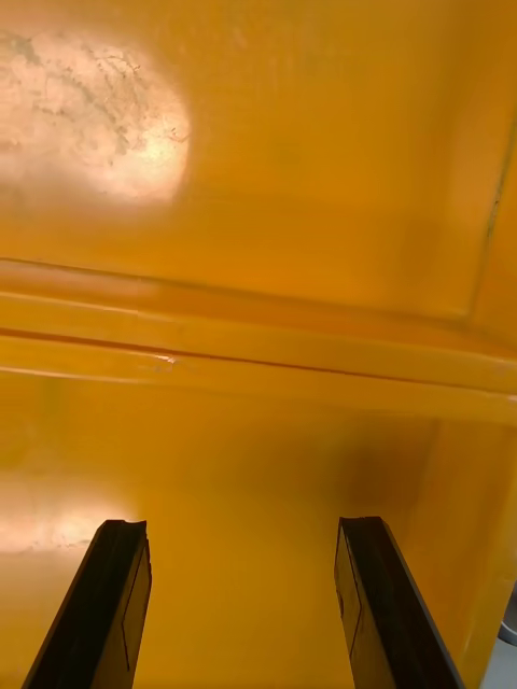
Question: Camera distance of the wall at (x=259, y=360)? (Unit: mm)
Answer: It's 171 mm away.

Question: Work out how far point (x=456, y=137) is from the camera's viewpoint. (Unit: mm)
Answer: 218 mm.

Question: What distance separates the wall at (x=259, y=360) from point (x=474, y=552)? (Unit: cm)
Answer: approx 15.3 cm

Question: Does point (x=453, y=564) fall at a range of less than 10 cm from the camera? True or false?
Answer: false

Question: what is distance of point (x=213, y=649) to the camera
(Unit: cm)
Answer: Around 27.7 cm.

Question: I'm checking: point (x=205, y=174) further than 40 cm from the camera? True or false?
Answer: false

